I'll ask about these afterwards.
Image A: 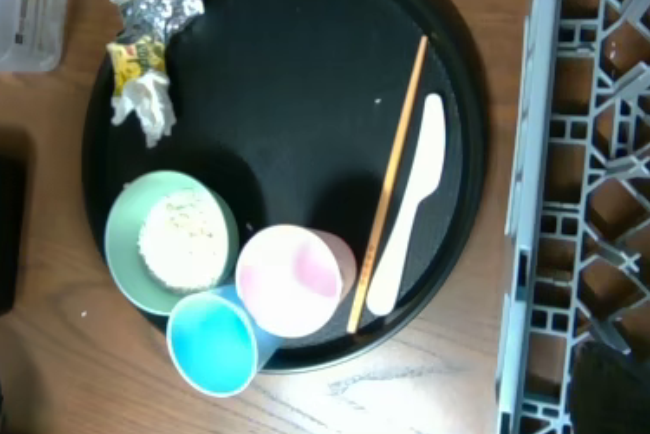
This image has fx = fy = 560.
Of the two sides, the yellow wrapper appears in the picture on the left.
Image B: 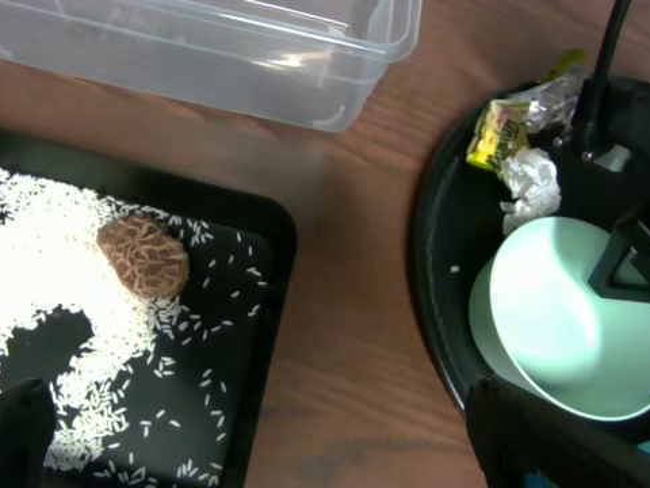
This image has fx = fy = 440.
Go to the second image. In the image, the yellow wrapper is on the right.
